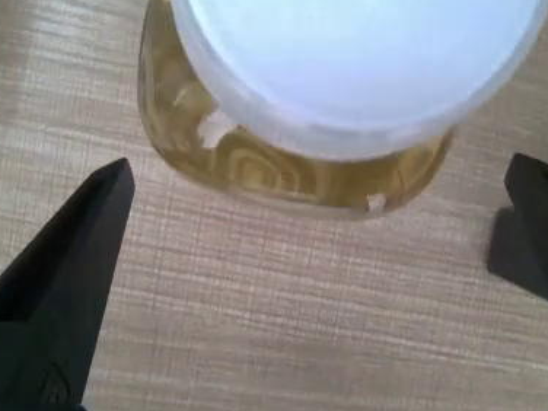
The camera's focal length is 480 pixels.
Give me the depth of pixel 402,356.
approximately 23.0 cm

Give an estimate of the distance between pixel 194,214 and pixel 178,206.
approximately 0.8 cm

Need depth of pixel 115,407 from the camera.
approximately 22.1 cm

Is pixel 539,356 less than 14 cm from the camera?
no

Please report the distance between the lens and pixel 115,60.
approximately 21.4 cm

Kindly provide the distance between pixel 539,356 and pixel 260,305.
approximately 14.3 cm

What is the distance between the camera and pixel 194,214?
approximately 21.9 cm

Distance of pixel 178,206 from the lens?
approximately 21.8 cm

